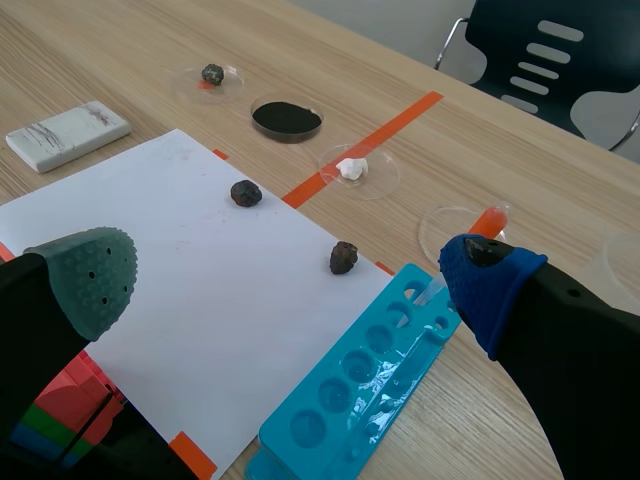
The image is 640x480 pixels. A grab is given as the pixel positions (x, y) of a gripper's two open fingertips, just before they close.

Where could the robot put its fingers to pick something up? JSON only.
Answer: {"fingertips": [[317, 260], [366, 264]]}

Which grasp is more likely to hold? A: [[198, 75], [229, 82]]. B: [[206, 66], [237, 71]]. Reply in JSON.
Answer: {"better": "A", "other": "misses"}

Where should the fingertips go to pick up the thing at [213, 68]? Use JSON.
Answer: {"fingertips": [[192, 76], [234, 82]]}

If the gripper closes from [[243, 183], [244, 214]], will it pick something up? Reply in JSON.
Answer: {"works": true}

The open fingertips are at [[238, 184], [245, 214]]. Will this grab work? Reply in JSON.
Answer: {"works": true}

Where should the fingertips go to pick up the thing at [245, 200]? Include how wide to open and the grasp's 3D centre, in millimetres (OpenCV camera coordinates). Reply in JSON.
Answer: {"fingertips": [[235, 209], [263, 190]], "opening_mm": 38, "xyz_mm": [-75, -37, 382]}

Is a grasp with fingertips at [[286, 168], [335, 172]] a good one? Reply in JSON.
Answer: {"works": false, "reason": "misses"}

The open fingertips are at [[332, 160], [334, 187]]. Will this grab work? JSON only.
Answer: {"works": false, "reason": "slips"}

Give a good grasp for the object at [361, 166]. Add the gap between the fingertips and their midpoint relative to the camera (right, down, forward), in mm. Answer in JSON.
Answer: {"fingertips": [[327, 170], [374, 173]], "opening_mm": 52, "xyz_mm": [28, -72, 429]}

